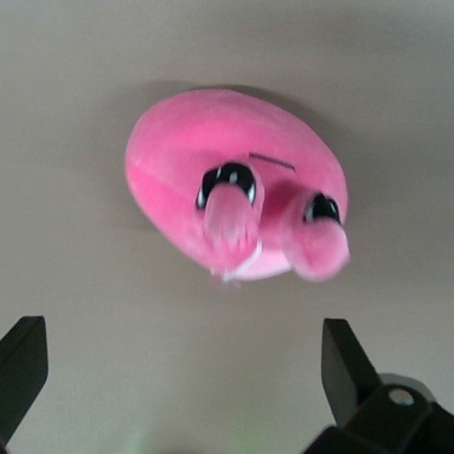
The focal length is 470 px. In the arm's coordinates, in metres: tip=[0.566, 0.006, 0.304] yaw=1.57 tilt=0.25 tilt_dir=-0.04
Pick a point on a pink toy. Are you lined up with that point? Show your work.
Pink toy: pixel (230, 175)
Where the gripper would land: (199, 183)
Error right in the image ≈ 0.020 m
Error up in the image ≈ 0.008 m
Image right, in the arm's axes = (cos(yaw), sin(yaw)) = (cos(1.57), sin(1.57)) = (0.001, 1.000)
Image up, in the arm's axes = (-sin(yaw), cos(yaw)) = (-1.000, 0.001)
Move = error right * image right + error up * image up = 0.020 * (0.001, 1.000) + 0.008 * (-1.000, 0.001) = (-0.008, 0.020) m
Goal = tip + move = (0.566, 0.006) + (-0.008, 0.020) = (0.558, 0.026) m
Length of the move = sqrt((-0.008)^2 + 0.020^2) = 0.022 m
Lined up (within 0.02 m)? 0.022 >= 0.02, so no
